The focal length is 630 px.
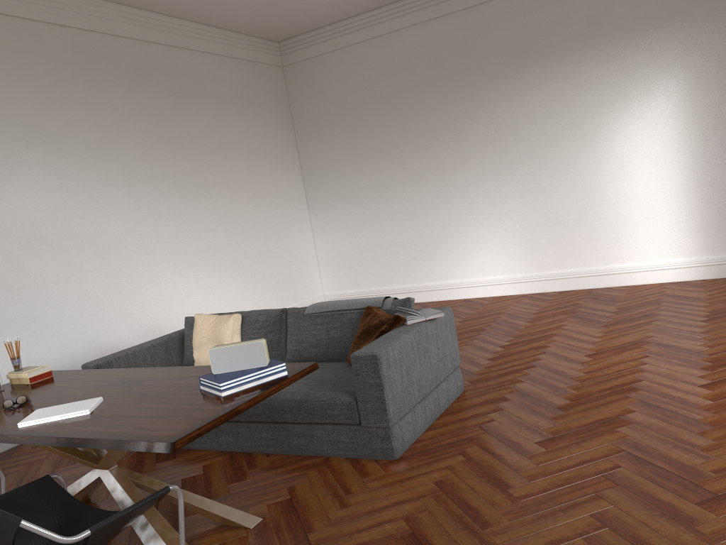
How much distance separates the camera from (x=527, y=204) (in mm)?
7925

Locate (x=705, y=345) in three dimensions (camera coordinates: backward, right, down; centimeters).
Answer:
(-478, 260, 45)

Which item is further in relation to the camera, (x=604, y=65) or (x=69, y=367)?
(x=604, y=65)

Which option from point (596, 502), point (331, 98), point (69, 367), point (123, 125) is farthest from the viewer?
point (331, 98)

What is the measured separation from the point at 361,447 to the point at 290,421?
522 mm

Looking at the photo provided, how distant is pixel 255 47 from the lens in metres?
8.63

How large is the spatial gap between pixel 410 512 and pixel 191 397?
1.18 metres

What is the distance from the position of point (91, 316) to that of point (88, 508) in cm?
379

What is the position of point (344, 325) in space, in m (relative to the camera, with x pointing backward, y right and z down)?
(-4.68, -0.14, 0.29)

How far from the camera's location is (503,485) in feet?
10.3

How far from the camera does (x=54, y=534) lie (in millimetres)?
1983

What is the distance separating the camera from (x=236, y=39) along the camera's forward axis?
828 centimetres

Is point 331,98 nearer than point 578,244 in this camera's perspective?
No

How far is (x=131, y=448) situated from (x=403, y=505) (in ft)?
4.51

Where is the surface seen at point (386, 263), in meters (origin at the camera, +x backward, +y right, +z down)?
(-9.03, 0.34, -0.32)

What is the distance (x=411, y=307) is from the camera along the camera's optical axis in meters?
4.51

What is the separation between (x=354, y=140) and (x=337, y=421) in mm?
5837

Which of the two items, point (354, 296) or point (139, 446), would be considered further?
point (354, 296)

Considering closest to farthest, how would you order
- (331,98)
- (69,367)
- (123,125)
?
(69,367) < (123,125) < (331,98)

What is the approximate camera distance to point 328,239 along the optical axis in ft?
30.9

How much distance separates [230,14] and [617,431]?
6.50 m

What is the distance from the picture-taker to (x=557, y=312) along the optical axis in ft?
22.2

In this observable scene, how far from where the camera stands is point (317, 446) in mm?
3908
